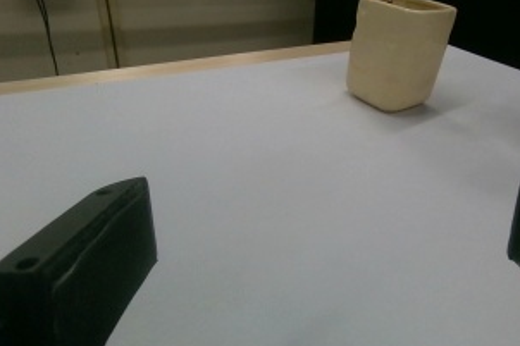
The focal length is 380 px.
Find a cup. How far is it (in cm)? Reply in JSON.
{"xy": [398, 50], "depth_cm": 37.3}
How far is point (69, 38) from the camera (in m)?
1.292
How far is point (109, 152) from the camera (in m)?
0.299
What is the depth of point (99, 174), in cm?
27.4
